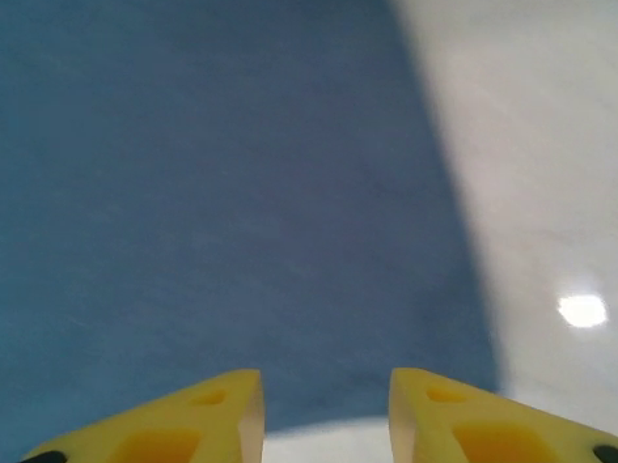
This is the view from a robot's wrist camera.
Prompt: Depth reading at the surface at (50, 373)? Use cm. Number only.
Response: 21.9

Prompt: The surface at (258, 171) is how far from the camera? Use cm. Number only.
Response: 17.3

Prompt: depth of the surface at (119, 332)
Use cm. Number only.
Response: 20.6

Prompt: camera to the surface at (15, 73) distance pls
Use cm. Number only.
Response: 17.5

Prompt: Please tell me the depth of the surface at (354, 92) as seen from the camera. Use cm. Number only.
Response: 15.7

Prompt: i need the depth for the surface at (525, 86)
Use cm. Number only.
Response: 14.8

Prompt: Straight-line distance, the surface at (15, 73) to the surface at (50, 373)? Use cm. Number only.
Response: 12.2

